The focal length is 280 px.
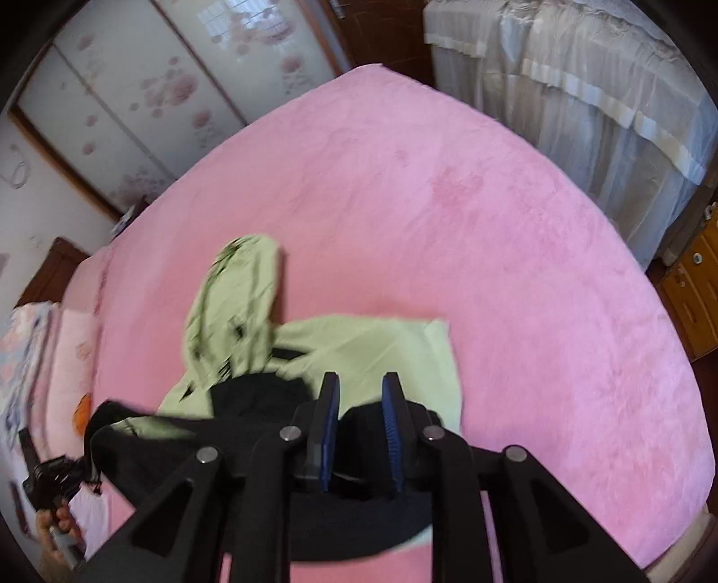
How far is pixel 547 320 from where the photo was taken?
0.863 feet

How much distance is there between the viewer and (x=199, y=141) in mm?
1377

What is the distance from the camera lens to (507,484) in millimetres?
55

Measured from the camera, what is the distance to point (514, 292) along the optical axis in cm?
29.2

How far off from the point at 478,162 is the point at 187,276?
2.202 feet

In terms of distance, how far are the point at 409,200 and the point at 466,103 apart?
1210mm

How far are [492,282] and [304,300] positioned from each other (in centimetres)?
26.2

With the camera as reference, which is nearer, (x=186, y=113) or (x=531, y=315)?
(x=531, y=315)

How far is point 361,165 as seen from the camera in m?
0.497

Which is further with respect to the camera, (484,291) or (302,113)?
(302,113)

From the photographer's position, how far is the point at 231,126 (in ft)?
4.539

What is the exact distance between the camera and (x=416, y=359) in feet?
0.979

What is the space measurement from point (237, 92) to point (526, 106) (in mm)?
1595

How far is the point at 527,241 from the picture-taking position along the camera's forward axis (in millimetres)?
308

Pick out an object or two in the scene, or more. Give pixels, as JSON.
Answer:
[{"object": "white lace-trimmed cover", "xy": [606, 103]}]

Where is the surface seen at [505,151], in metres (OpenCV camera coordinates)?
(0.261, -0.283, 0.380)

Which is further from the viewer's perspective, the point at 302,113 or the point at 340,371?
the point at 302,113

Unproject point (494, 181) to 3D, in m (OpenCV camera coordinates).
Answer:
(0.215, -0.203, 0.364)
